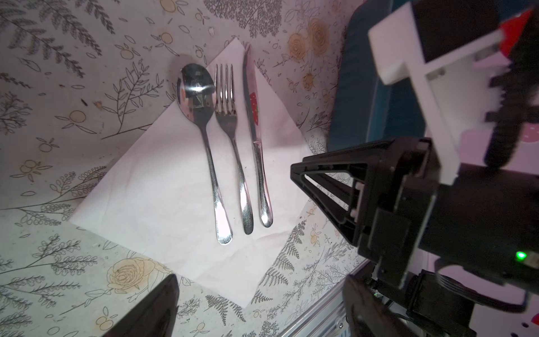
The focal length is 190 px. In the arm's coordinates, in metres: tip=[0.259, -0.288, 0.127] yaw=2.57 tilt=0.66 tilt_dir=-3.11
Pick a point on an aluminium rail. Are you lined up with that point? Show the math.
Aluminium rail: pixel (318, 315)
Where the gripper would land, going straight down: (197, 221)
Gap right in the picture ~ 0.193 m
Gap up in the picture ~ -0.191 m
Picture right, in the arm's axes = (cos(yaw), sin(yaw)) = (cos(2.57), sin(2.57)) = (-0.841, 0.541)
Picture up, in the arm's axes = (-sin(yaw), cos(yaw)) = (-0.541, -0.841)
Move = gap right * picture right + gap up * picture up = 0.193 * (-0.841, 0.541) + (-0.191) * (-0.541, -0.841) = (-0.059, 0.265) m
Goal = tip + move = (0.259, -0.288) + (-0.059, 0.265) = (0.200, -0.023) m
Length of the move = sqrt((-0.059)**2 + 0.265**2) = 0.271 m
Lined up (within 0.02 m)? 0.271 >= 0.02, so no
